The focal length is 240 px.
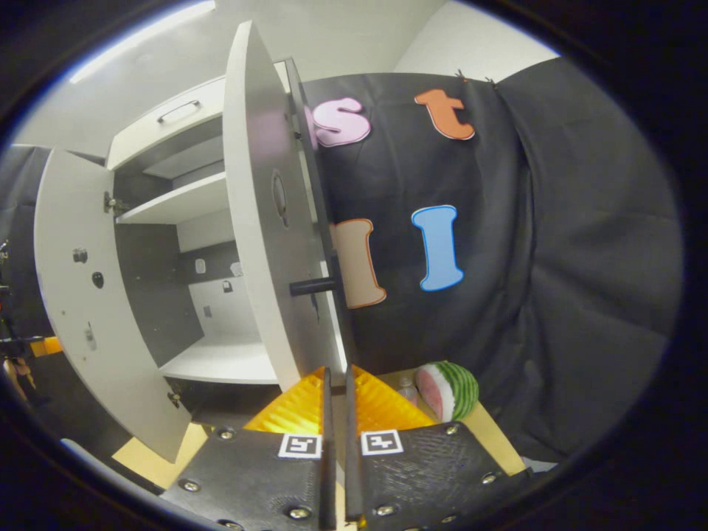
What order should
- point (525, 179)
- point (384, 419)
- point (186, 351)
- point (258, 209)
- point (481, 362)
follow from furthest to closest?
point (481, 362), point (525, 179), point (186, 351), point (258, 209), point (384, 419)

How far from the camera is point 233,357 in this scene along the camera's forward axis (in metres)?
0.521

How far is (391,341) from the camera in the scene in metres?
0.825

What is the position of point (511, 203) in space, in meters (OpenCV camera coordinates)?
(0.552, -0.243, 0.669)

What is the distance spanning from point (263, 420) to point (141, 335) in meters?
0.590

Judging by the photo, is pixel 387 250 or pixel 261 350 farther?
pixel 387 250

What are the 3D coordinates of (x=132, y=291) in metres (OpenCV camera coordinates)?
(-0.551, 0.071, 0.396)

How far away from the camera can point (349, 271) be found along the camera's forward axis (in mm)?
778

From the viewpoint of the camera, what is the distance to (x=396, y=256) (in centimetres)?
76.8

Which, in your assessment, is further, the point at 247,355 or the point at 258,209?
the point at 247,355

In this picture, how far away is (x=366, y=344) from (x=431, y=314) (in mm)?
263

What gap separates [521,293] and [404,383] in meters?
0.573

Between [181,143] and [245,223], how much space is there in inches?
21.59

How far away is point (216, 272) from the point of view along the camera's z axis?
0.684 meters

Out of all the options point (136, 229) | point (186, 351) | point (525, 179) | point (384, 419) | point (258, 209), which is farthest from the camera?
point (525, 179)

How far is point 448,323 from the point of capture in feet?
2.658

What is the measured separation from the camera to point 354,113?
0.682 metres

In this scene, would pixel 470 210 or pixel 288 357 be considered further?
pixel 470 210

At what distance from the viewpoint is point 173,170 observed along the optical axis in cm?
53.7

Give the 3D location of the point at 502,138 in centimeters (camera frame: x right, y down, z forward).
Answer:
(55.5, -52.4, 61.8)

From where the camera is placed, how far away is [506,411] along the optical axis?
785mm

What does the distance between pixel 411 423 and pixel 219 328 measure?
2.702 feet

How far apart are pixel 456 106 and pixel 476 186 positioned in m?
0.366
